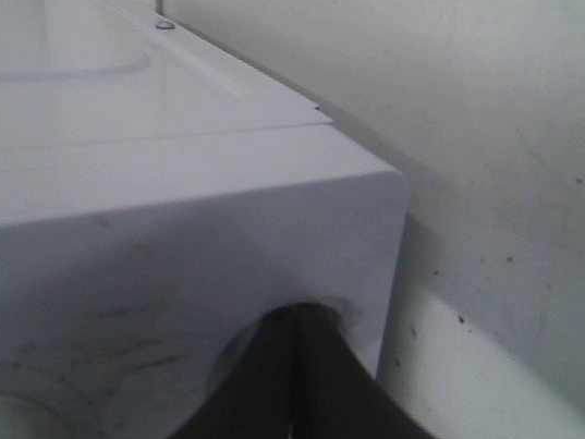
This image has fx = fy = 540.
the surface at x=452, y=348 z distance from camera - 5.5 in.
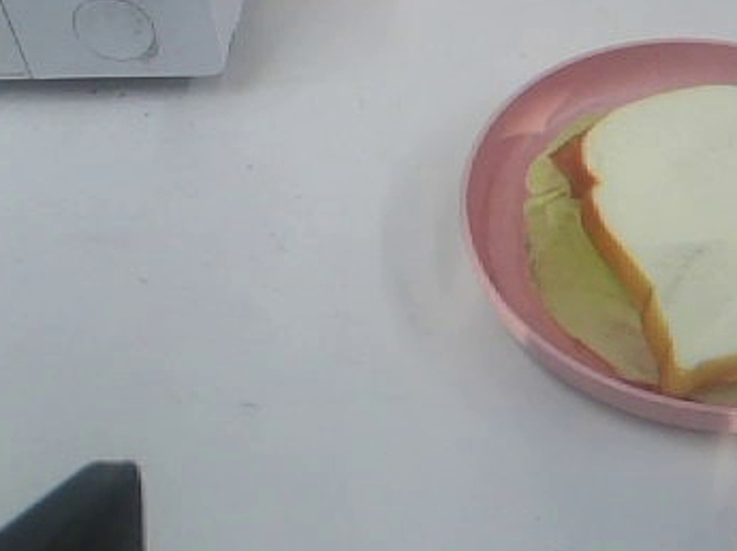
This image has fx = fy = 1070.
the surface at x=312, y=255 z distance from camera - 18.5 in.
